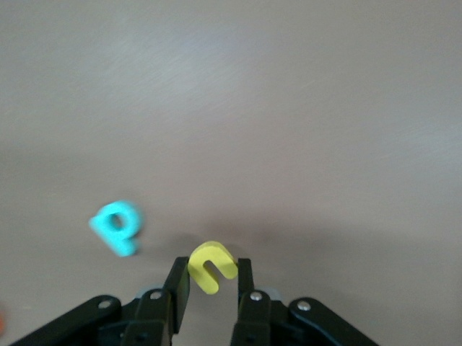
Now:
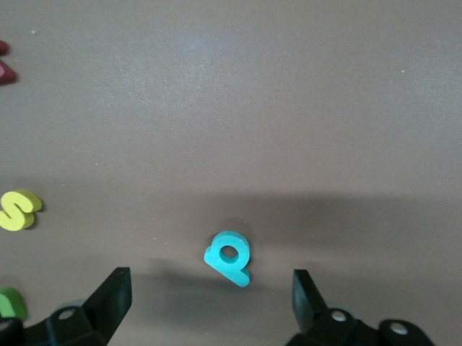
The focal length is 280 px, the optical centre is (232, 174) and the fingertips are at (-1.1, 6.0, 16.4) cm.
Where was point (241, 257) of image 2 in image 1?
[128, 228]
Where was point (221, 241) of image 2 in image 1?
[113, 208]
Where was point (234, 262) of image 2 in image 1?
[120, 231]
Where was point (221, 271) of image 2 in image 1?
[105, 237]
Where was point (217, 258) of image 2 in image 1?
[103, 224]
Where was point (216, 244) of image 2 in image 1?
[106, 210]
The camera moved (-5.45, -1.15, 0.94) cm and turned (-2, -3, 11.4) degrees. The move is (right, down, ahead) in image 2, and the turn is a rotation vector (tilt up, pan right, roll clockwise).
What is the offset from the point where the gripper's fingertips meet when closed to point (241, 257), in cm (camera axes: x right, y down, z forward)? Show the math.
Match in image 1: (128, 228)
Lens distortion: small
With the camera's turn undone = (128, 228) rotated by (2, 3, -11.4) degrees = (156, 235)
Disparity in x = 156 - 241 = -85 px
Pixels from centre = 156 - 232 = -76 px
Depth = (focal length * move right - pixels from centre * move ahead) / disparity = (280 * (-5.45) - (-76) * 0.94) / (-85) = (-1526 - (-71.44)) / (-85) = -1454.56 / (-85) = 17.1 cm
Right of the camera = (x - centre x) * depth / focal length = (241 - 232) * 17.1 / 280 = 0.5 cm
Down from the camera = (y - centre y) * depth / focal length = (257 - 174) * 17.1 / 280 = 5.1 cm
From the fingertips = (right, down, depth) - fingertips = (0.5, 5.1, 17.1) - (-1.1, 6.0, 16.4) = (1.6, -0.9, 0.7) cm
If I closed now, would that point be between the fingertips? maybe
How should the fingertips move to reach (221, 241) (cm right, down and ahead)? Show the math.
Match in image 1: (113, 208)
Lens distortion: small
With the camera's turn undone = (113, 208) rotated by (2, 3, -11.4) degrees = (138, 218)
Disparity in x = 138 - 221 = -83 px
Pixels from centre = 138 - 232 = -94 px
Depth = (focal length * move right - pixels from centre * move ahead) / disparity = (280 * (-5.45) - (-94) * 0.94) / (-83) = (-1526 - (-88.36)) / (-83) = -1437.64 / (-83) = 17.3 cm
Right of the camera = (x - centre x) * depth / focal length = (221 - 232) * 17.3 / 280 = -0.7 cm
Down from the camera = (y - centre y) * depth / focal length = (241 - 174) * 17.3 / 280 = 4.1 cm
From the fingertips = (right, down, depth) - fingertips = (-0.7, 4.1, 17.3) - (-1.1, 6.0, 16.4) = (0.4, -1.9, 0.9) cm
If I closed now, would that point be between the fingertips? maybe
